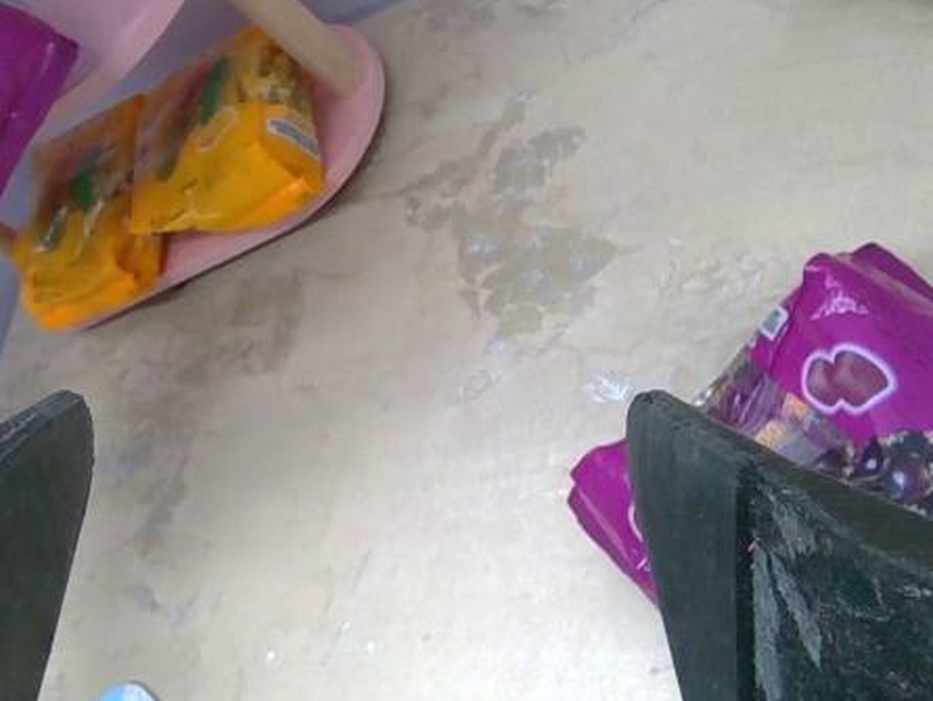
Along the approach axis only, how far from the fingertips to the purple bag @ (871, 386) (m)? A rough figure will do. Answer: ~0.08 meters.
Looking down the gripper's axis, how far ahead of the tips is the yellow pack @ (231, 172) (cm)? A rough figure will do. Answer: ~34 centimeters.
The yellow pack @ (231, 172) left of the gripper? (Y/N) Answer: Y.
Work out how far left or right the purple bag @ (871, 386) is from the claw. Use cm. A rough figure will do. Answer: Right 17 centimeters.
